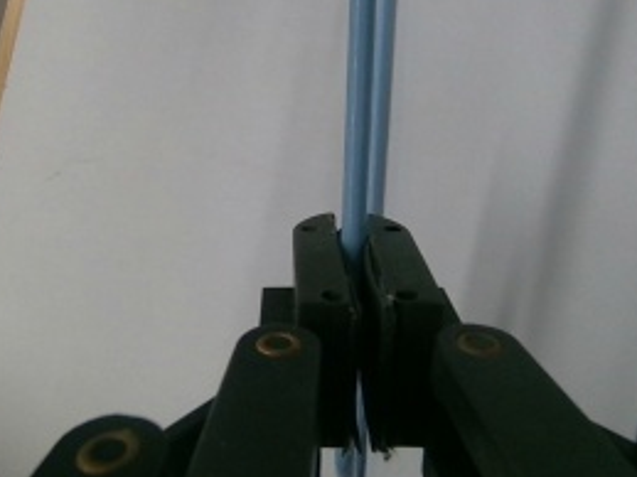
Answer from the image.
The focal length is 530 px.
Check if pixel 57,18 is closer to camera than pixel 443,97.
No

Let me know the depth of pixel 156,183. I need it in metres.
0.22

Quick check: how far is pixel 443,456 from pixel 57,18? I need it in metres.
0.31

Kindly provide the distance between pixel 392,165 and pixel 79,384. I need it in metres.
0.17

